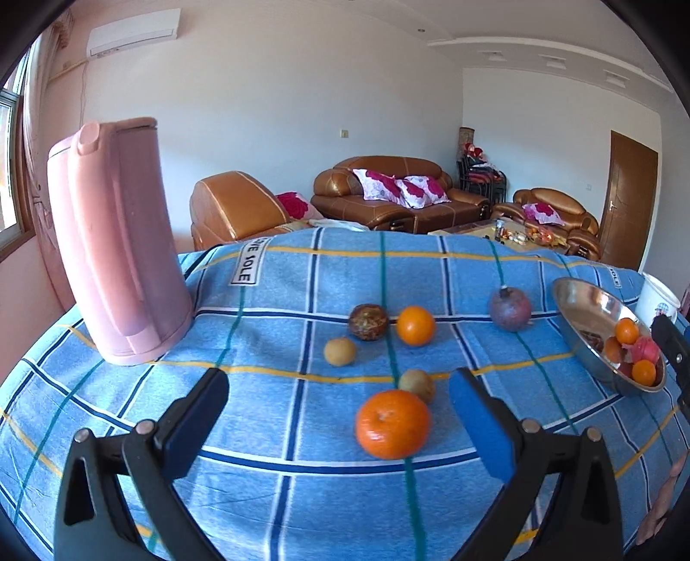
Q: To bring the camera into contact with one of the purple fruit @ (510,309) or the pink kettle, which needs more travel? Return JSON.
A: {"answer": "the purple fruit"}
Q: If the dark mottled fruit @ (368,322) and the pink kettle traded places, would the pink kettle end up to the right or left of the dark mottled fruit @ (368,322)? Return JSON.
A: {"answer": "right"}
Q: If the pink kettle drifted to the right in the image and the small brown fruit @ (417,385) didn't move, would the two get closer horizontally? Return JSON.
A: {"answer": "yes"}
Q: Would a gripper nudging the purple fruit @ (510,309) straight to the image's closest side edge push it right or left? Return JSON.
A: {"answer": "right"}
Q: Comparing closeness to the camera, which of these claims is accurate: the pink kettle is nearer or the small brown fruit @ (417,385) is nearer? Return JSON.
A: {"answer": "the pink kettle is nearer"}
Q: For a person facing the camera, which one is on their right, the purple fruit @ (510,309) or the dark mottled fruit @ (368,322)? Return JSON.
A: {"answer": "the dark mottled fruit"}
